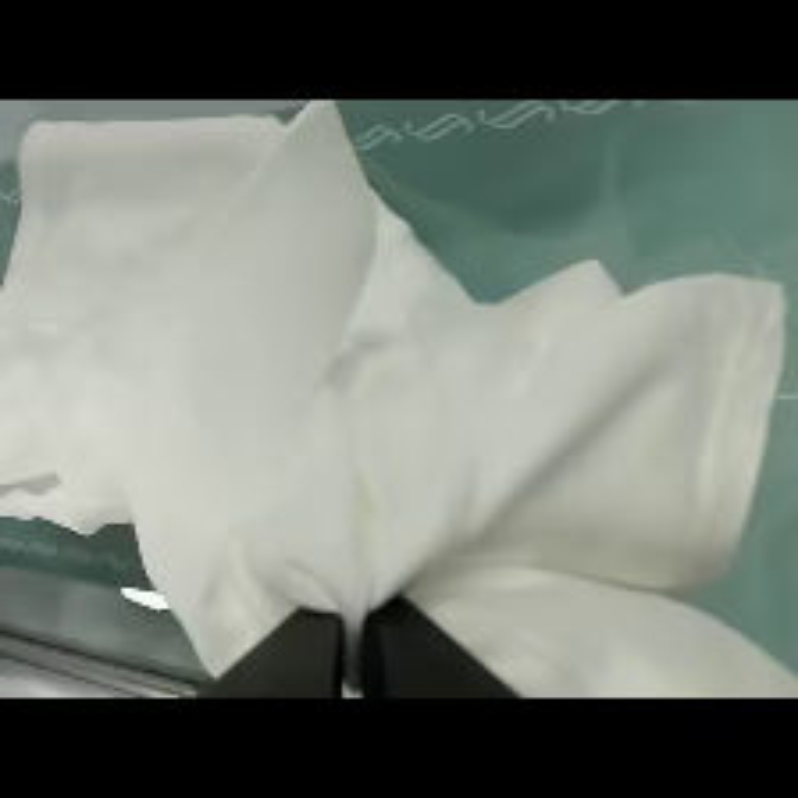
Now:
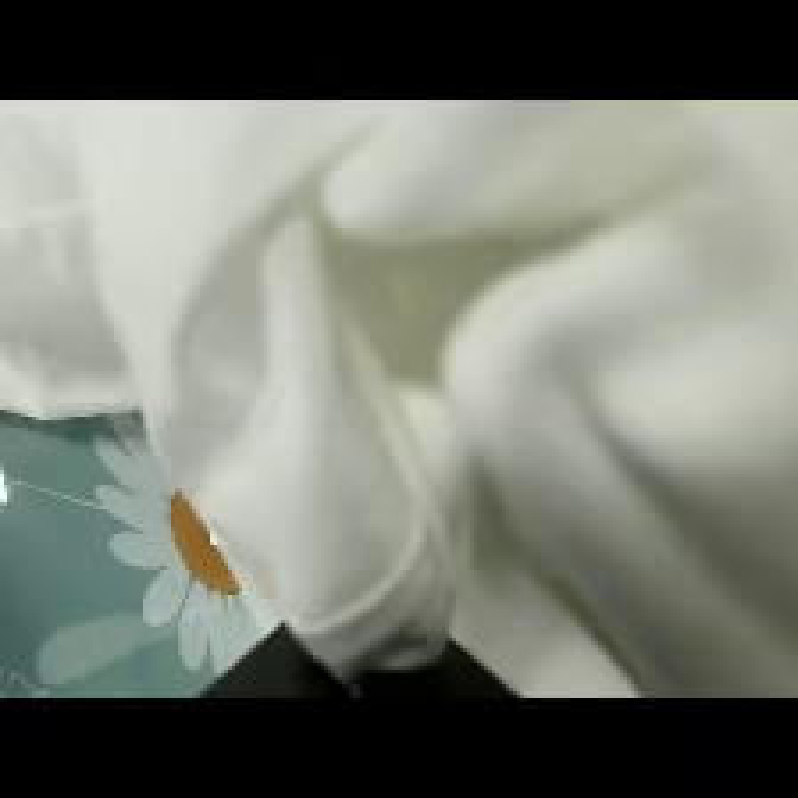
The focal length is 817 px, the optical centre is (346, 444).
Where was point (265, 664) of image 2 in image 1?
on the gripper
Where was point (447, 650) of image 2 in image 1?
on the gripper
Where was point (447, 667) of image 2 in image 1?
on the gripper
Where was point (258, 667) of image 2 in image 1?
on the gripper
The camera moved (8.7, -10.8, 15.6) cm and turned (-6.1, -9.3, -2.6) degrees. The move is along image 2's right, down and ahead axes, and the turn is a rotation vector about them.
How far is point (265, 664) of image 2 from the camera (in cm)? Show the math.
Match in image 1: it moves with the camera, so can't triangulate
Depth: about 14.4 cm
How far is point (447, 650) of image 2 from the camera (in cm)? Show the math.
Match in image 1: it moves with the camera, so can't triangulate
Depth: about 15.0 cm
